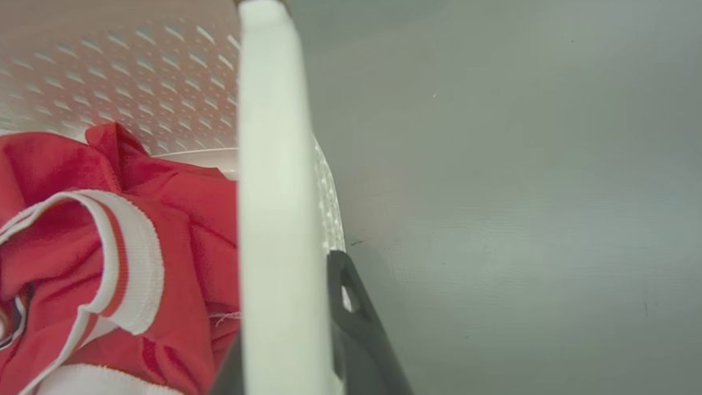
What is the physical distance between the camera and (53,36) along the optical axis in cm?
17.6

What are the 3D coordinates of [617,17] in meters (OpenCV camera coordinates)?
(0.228, -0.153, 0.368)

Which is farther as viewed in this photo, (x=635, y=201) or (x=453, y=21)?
(x=453, y=21)

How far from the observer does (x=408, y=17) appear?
41.1cm

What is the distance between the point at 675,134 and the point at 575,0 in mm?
145

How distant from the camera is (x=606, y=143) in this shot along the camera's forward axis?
0.344 m

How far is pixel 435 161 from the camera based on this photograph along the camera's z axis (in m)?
0.373

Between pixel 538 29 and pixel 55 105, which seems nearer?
pixel 55 105

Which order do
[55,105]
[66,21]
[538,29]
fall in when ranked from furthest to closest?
[538,29] > [55,105] > [66,21]

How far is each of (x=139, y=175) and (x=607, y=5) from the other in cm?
40.4

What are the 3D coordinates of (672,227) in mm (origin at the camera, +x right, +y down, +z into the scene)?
(250, 24, 315)

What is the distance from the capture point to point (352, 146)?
38.5cm

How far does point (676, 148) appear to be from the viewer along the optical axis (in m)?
0.332

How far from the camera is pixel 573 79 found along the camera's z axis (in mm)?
364

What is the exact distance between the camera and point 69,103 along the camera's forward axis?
0.215m

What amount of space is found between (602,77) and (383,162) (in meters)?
0.197

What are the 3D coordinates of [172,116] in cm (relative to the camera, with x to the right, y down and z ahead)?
(-10.2, -4.6, 22.8)

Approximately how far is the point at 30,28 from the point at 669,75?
0.439 m

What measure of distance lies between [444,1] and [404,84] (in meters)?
0.088

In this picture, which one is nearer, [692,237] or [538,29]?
[692,237]

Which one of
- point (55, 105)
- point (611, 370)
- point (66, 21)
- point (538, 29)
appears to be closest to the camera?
point (66, 21)

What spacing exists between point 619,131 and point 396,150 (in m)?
0.183

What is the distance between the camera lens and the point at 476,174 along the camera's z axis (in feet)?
1.190
